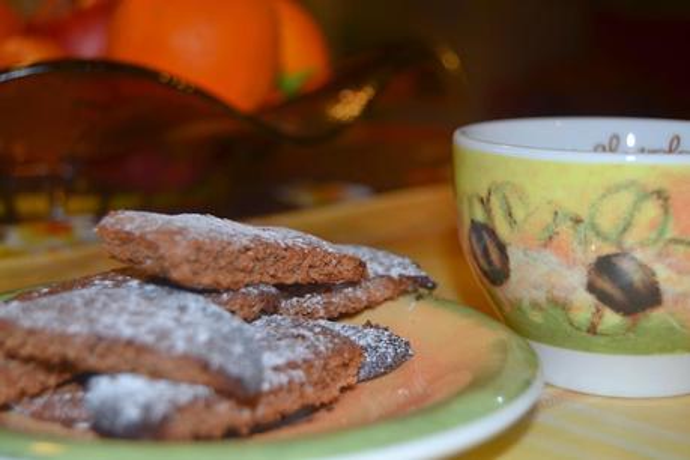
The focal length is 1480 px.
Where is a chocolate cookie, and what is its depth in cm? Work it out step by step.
Pixel: (212, 412)
Edges: (14, 409), (408, 346)
Span in pixels = √((408 - 14)² + (409 - 346)²) = 399 px
Actual span ≈ 9.8 cm
Depth = focal length · actual span / span in pixels = 1480 · 9.8 / 399 = 36.4 cm
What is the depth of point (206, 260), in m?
0.386
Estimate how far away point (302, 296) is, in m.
0.431
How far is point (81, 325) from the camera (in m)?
0.358
